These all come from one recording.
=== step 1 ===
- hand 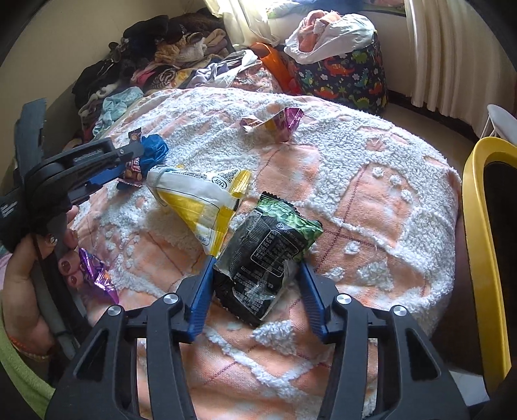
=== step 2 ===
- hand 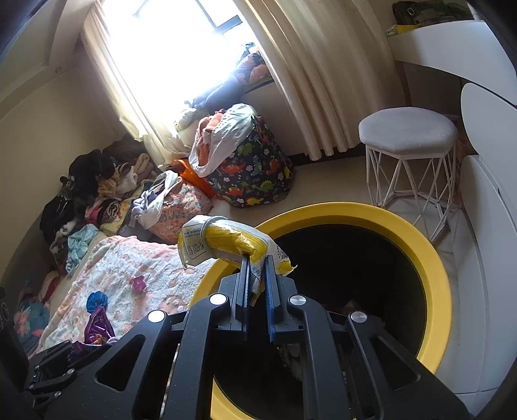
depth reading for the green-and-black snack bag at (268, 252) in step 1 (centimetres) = 10.0
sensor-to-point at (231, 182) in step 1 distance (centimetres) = 14.8
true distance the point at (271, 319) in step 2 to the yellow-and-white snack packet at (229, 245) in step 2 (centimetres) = 6.5
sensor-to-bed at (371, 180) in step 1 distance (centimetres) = 12.8
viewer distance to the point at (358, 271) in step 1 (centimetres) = 9.8
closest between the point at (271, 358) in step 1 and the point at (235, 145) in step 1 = point at (271, 358) in step 1
